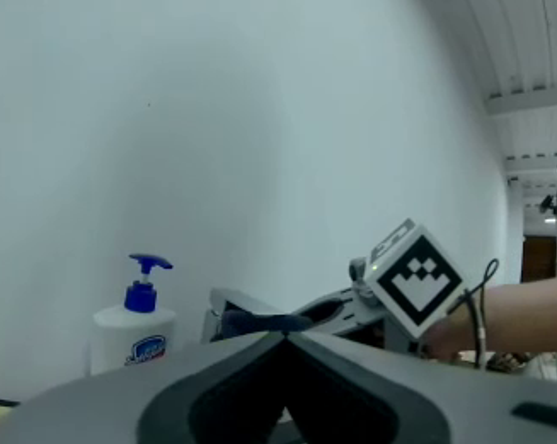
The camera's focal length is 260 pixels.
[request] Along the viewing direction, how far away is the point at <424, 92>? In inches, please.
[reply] 32.8 in
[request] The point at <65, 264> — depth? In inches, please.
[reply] 9.1 in
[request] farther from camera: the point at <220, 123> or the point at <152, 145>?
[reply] The point at <220, 123>
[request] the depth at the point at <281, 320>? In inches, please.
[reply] 9.1 in
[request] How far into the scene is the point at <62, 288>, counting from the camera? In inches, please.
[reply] 9.1 in
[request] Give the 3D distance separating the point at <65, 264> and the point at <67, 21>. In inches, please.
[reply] 11.3 in
